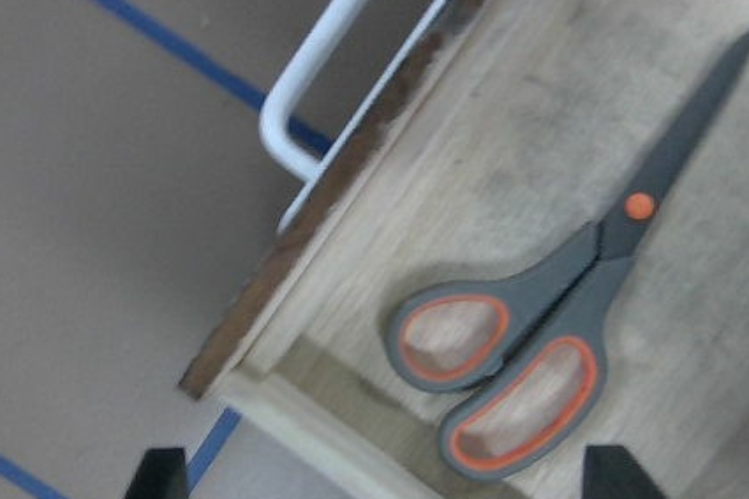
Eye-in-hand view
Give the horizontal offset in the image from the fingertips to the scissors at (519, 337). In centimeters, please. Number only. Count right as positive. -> +5.7
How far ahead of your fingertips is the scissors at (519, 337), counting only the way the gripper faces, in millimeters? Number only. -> 150
